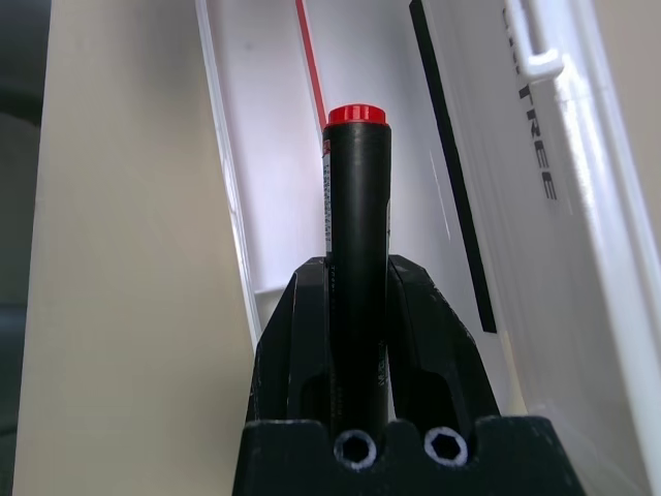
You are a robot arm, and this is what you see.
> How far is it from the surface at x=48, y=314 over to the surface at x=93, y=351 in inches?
0.8 inches
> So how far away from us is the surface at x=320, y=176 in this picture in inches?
6.3 inches
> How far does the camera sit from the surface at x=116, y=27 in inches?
6.0 inches
